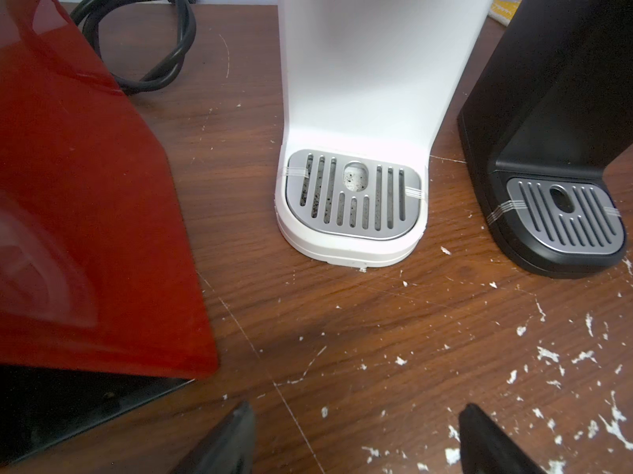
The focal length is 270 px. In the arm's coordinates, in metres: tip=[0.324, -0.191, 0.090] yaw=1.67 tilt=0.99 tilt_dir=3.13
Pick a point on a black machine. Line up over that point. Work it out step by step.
Black machine: at (592, 66)
Spot straight below the gripper: (332, 402)
Gap right in the picture ≈ 0.148 m
Gap up in the picture ≈ 0.176 m
Picture right, in the arm's axes = (cos(yaw), sin(yaw)) = (cos(1.67), sin(1.67)) = (-0.099, 0.995)
Picture up, in the arm's axes = (-sin(yaw), cos(yaw)) = (-0.995, -0.099)
Move = gap right × picture right + gap up × picture up = 0.148 × (-0.099, 0.995) + 0.176 × (-0.995, -0.099) = (-0.190, 0.130) m
New position = tip + move = (0.324, -0.191) + (-0.190, 0.130) = (0.134, -0.061) m
Distance to move = √((-0.190)² + 0.130²) = 0.230 m
Lined up before the move (within 0.02 m)? 0.230 ≥ 0.02, so no
